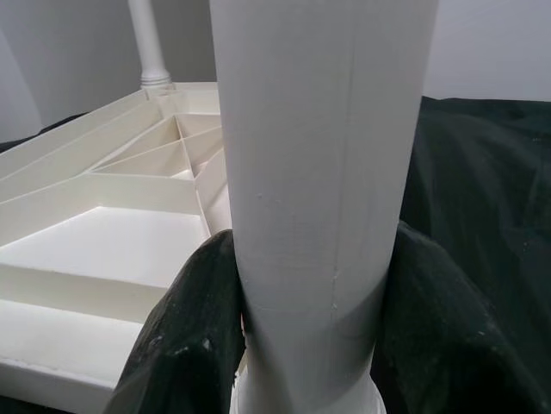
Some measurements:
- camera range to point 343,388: 7.7 centimeters
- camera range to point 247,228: 6.6 centimeters
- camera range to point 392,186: 6.2 centimeters
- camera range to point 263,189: 6.1 centimeters
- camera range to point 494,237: 26.5 centimeters
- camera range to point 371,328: 7.4 centimeters
